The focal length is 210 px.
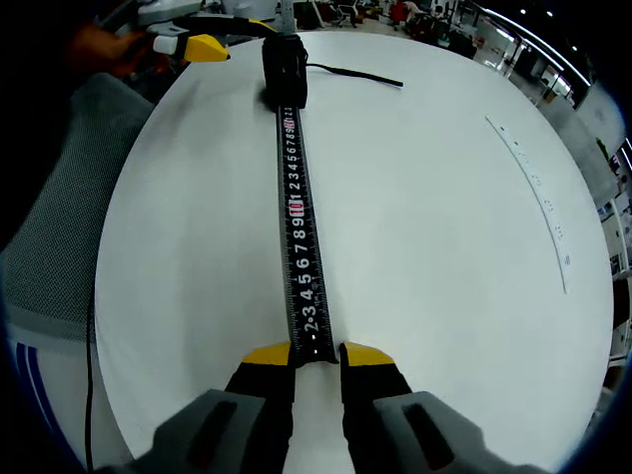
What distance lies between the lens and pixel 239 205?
16.3 centimetres

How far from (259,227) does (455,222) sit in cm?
16.3

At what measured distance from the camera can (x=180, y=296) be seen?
0.136 m

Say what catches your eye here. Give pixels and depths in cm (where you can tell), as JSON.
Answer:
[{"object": "blade", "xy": [296, 218], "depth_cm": 14.7}, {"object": "case", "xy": [284, 64]}]

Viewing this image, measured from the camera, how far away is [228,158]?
0.603 feet

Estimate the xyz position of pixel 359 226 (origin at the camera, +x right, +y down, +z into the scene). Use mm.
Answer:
(32, -8, 153)

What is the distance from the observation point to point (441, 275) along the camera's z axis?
13.7 cm

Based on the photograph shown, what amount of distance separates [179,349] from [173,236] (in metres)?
0.096

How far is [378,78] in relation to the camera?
232 millimetres

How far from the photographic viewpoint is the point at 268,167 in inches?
6.95

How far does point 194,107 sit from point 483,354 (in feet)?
1.473

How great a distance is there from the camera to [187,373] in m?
0.113

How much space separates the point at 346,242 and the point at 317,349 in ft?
0.247

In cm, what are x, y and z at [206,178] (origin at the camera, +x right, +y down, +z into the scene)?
(-10.4, -5.7, 17.6)

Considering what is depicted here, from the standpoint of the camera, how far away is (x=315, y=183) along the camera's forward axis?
168 mm

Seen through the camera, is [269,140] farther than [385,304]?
Yes

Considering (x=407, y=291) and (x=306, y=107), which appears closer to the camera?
(x=407, y=291)

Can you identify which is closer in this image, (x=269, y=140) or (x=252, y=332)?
(x=252, y=332)
